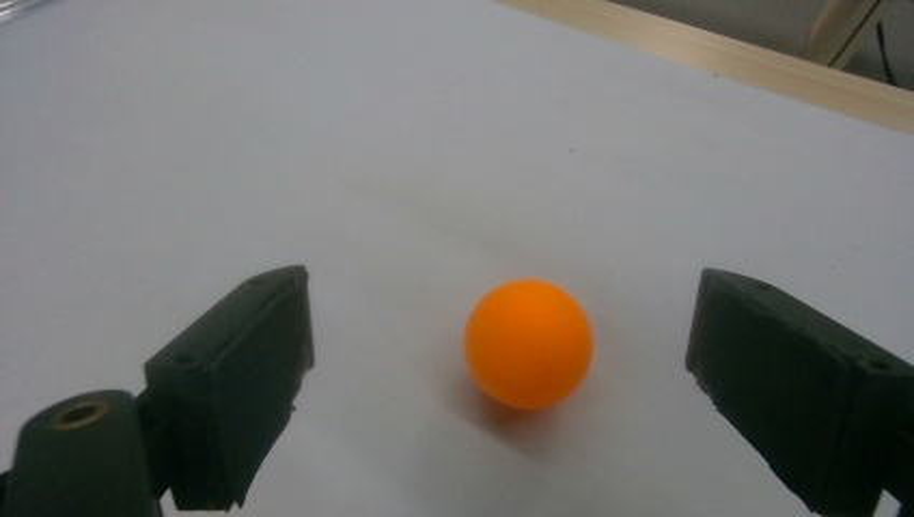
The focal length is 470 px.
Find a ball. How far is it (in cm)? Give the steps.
Location: (529, 343)
Edges: (529, 278), (529, 412)
Span in pixels = 412 - 278 = 134 px
Real span: about 4.2 cm
Depth = focal length * real span / span in pixels = 470 * 4.2 / 134 = 14.7 cm
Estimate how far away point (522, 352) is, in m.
0.140
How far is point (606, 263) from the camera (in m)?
0.200
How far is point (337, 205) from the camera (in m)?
0.213
